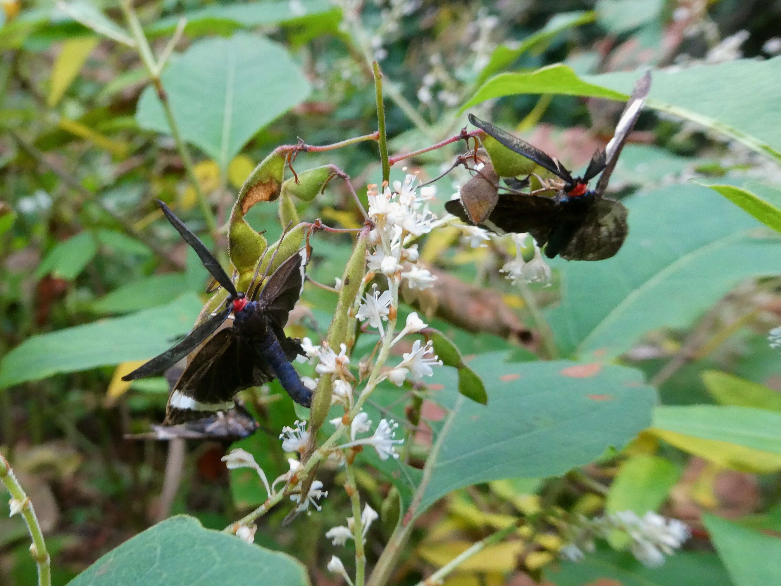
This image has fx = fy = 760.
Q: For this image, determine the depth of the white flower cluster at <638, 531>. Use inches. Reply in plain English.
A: Measured from the camera, the white flower cluster at <638, 531> is 7.4in away.
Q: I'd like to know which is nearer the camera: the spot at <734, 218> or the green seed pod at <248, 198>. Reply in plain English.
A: Looking at the spot at <734, 218> and the green seed pod at <248, 198>, the camera sits closer to the green seed pod at <248, 198>.
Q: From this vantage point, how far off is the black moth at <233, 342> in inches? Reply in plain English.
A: The camera sees the black moth at <233, 342> at a depth of 5.6in.
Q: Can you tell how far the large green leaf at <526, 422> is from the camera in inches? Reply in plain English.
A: From where the picture was taken, the large green leaf at <526, 422> is about 6.9in away.
